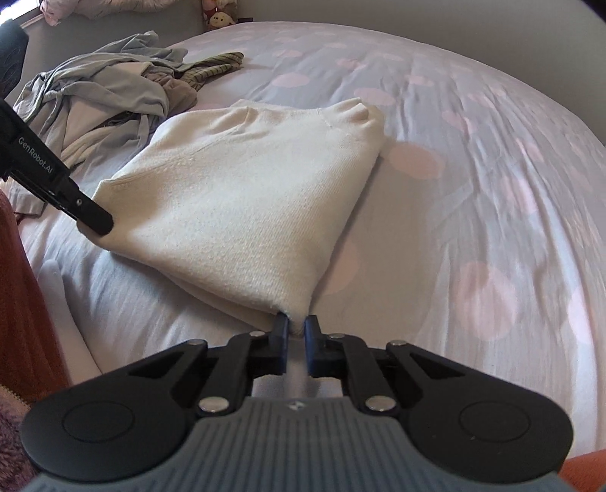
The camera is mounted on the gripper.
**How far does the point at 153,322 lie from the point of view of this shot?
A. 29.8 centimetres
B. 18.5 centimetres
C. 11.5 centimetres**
B

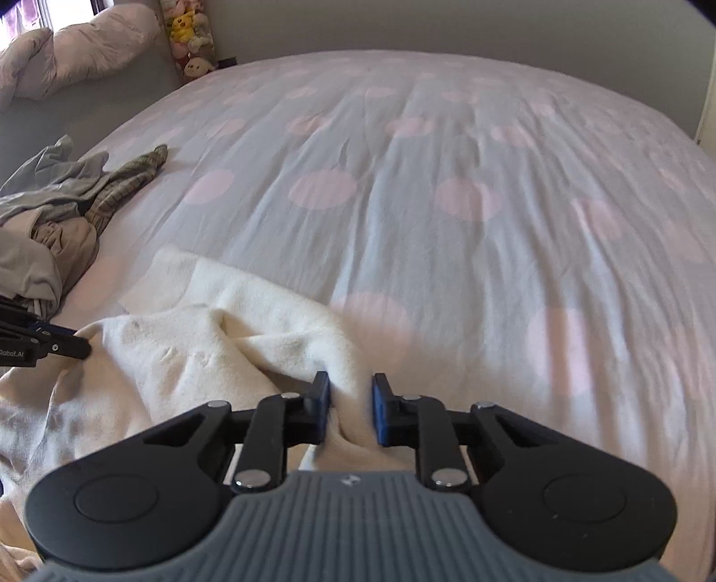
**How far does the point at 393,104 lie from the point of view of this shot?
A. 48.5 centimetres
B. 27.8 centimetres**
A

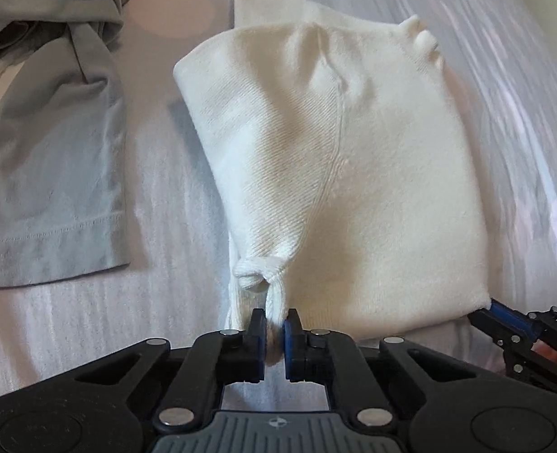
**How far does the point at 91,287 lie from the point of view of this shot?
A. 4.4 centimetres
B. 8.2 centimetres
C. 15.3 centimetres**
C

